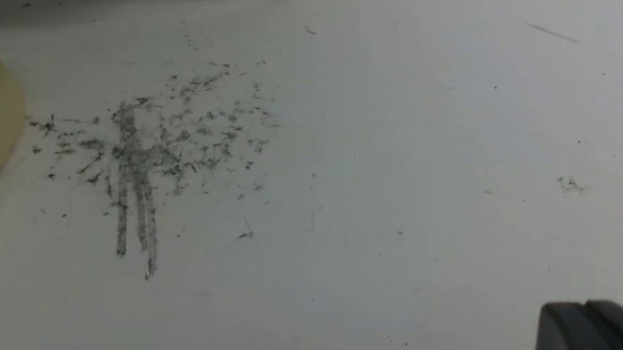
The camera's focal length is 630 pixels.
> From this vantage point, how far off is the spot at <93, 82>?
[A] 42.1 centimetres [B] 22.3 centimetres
A
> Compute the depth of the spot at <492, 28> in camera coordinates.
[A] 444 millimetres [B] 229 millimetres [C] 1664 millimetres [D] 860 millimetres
A
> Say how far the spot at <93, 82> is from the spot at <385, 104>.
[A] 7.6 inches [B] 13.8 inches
A
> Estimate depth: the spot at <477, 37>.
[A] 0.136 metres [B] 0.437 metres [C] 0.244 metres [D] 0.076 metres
B
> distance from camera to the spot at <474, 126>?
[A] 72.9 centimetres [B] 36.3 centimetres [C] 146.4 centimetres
B
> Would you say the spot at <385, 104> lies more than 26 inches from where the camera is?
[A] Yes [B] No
B
